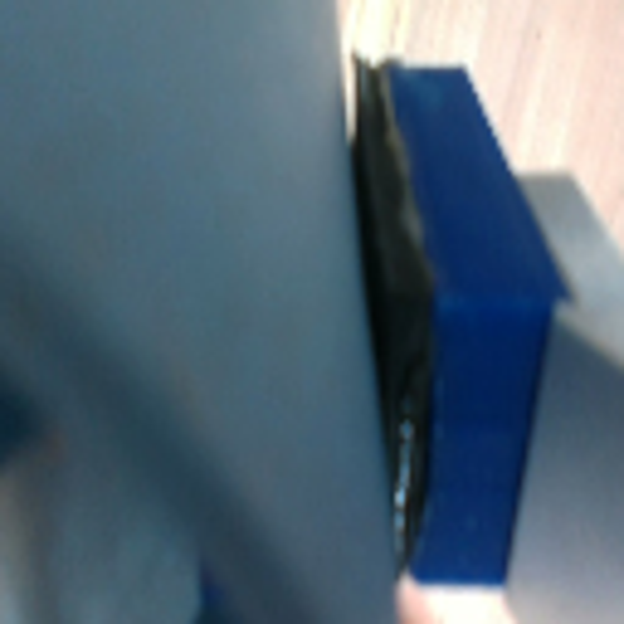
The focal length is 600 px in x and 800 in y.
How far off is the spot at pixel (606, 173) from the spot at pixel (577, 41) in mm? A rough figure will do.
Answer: 59 millimetres
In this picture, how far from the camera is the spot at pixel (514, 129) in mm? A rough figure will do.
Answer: 326 millimetres
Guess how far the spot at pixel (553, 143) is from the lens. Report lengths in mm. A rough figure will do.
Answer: 329 millimetres
